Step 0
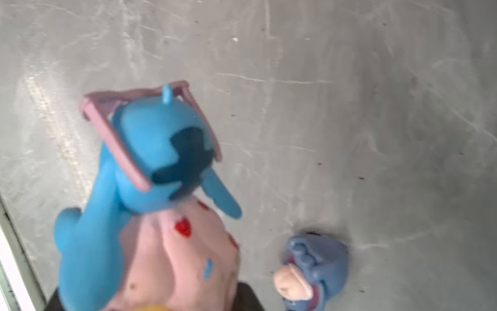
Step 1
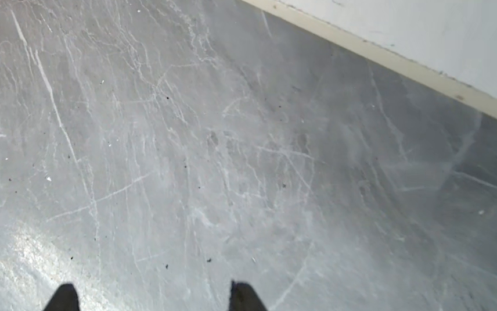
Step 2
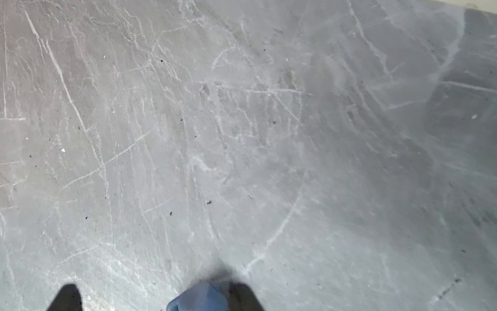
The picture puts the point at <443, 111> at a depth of 226 millimetres.
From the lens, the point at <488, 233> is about 218 millimetres away.
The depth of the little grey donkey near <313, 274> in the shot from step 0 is 244 millimetres.
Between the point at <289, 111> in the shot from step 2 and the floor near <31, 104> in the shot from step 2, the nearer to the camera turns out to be the point at <289, 111> in the shot from step 2.
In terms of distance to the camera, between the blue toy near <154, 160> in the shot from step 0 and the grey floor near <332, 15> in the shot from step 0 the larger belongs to the grey floor.
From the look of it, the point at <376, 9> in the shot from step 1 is 180 millimetres from the camera.
